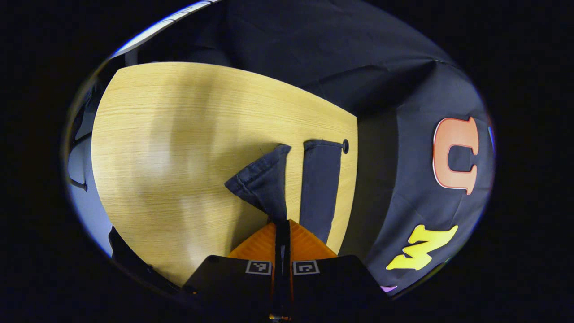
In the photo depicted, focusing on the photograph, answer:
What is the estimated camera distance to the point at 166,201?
142 mm

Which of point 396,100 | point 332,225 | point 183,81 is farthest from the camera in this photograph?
point 332,225

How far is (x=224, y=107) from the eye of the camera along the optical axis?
0.620ft

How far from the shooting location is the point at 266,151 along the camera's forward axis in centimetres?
25.3

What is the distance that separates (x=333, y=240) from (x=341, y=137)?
50.4 centimetres

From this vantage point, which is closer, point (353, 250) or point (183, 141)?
point (183, 141)

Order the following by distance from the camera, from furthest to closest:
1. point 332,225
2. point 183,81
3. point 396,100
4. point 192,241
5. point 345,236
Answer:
point 345,236
point 332,225
point 396,100
point 192,241
point 183,81

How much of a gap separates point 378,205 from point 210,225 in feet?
1.901

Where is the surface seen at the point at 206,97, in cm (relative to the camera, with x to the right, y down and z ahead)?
(-11.7, -11.1, 16.6)

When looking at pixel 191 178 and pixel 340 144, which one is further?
pixel 340 144

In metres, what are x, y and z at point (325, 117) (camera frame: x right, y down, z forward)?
(0.107, -0.146, 0.367)

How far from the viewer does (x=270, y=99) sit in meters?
0.242

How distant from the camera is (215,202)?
197 millimetres

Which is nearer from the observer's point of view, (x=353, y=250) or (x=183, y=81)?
(x=183, y=81)

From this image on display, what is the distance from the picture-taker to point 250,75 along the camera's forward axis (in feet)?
0.667

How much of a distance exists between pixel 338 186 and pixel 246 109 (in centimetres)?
40.0

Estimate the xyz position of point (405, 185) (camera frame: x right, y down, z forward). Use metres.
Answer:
(0.419, 0.084, 0.375)

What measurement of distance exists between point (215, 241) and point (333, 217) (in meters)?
0.418

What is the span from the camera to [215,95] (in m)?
0.174

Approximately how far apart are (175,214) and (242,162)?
0.147 metres

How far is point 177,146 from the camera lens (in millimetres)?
151

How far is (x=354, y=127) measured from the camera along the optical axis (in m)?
0.523

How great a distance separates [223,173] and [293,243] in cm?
15.8
